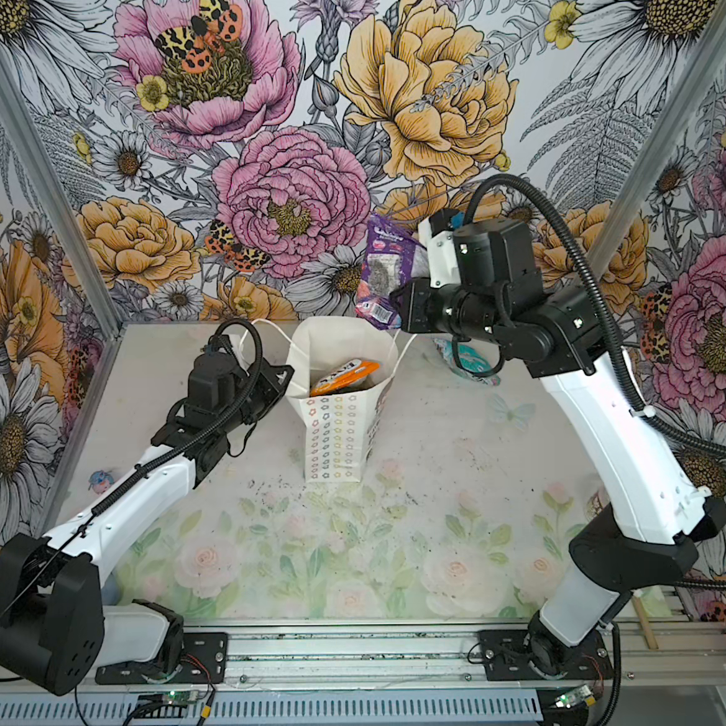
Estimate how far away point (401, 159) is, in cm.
94.8
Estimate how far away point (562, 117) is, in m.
0.888
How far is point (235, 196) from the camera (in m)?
1.002
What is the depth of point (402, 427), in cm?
103.9
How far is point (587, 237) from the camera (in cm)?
108.9
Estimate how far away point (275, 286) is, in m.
1.185
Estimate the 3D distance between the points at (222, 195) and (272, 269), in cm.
21.4
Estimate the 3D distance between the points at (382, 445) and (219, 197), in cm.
63.3
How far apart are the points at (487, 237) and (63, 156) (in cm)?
87.7
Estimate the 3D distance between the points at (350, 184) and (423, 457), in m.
0.592
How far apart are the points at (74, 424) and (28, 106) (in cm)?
65.3
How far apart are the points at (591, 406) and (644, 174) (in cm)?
78.3
